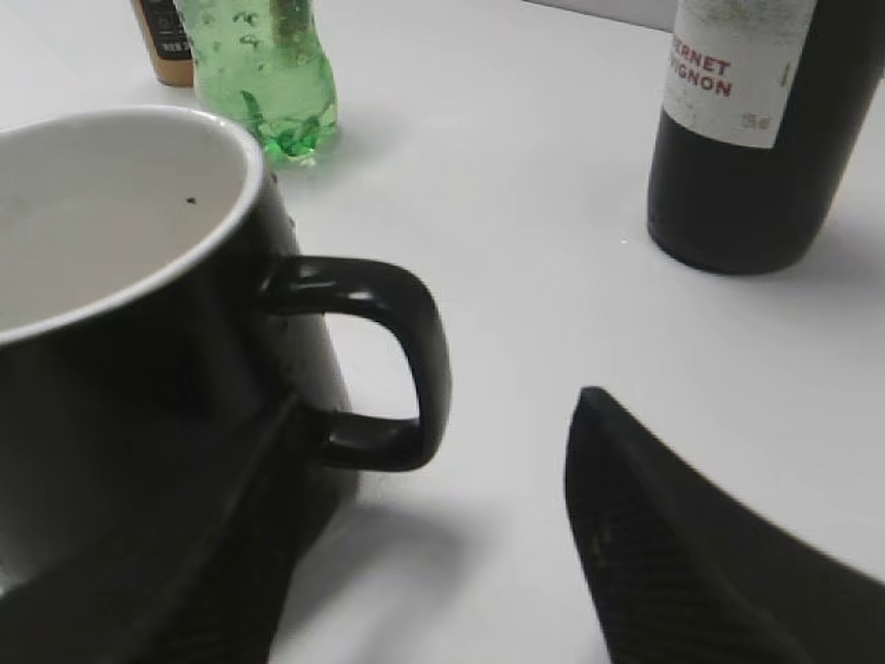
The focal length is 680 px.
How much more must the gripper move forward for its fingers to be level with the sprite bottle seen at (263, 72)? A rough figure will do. 8 in.
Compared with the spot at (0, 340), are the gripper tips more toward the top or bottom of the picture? Bottom.
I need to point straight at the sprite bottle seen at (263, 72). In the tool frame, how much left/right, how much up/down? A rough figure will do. 3 in left; 2 in up.
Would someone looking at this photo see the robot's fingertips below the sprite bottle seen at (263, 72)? Yes.
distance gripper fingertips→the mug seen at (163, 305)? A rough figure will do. 2 in.
